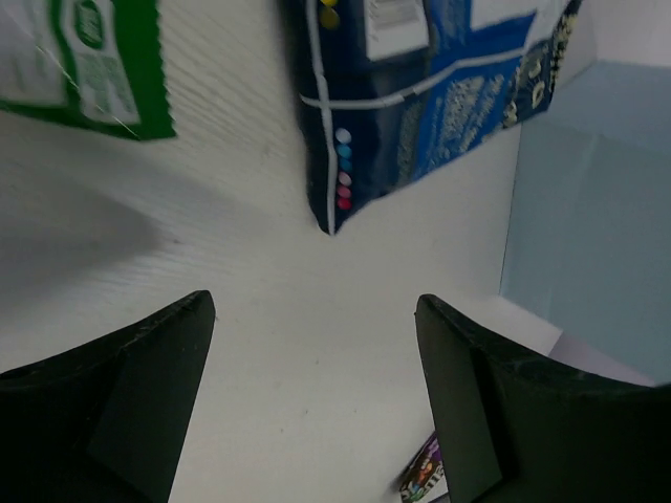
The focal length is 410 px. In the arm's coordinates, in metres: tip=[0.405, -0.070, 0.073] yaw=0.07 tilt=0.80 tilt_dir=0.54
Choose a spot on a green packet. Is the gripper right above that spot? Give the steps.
Green packet: at (82, 63)
Going straight down, the gripper lands at: (234, 246)
Offset right in the picture ≈ -0.048 m
Offset up in the picture ≈ 0.082 m
Picture right, in the arm's axes = (cos(yaw), sin(yaw)) = (cos(0.07), sin(0.07)) = (0.998, 0.070)
Picture up, in the arm's axes = (-sin(yaw), cos(yaw)) = (-0.070, 0.998)
Move = offset right · picture right + offset up · picture up = -0.048 · (0.998, 0.070) + 0.082 · (-0.070, 0.998) = (-0.054, 0.078) m
Target = tip + move = (0.405, -0.070) + (-0.054, 0.078) = (0.351, 0.008) m
Distance to move = √((-0.054)² + 0.078²) = 0.095 m
Lined up (within 0.02 m)? 0.095 ≥ 0.02, so no
